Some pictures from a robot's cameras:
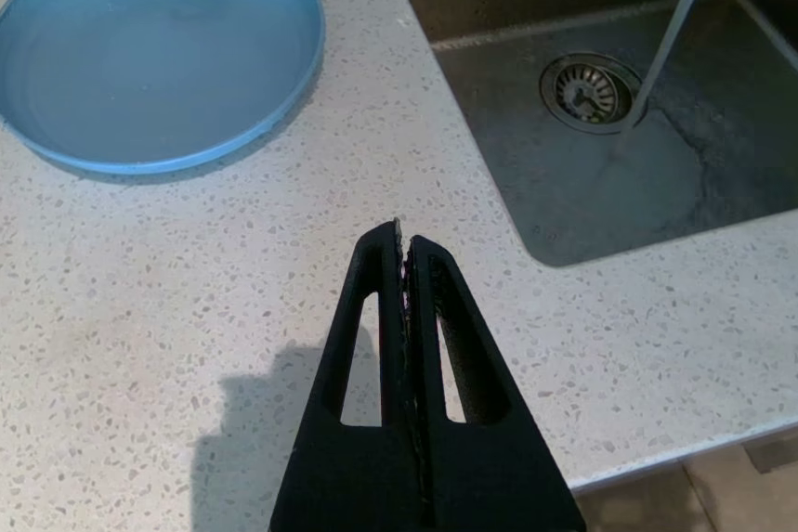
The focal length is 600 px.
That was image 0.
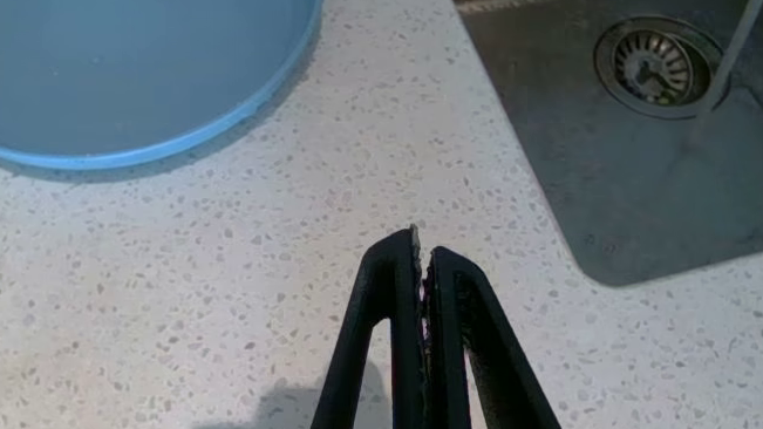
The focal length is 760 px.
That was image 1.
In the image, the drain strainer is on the right.
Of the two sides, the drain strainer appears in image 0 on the right.
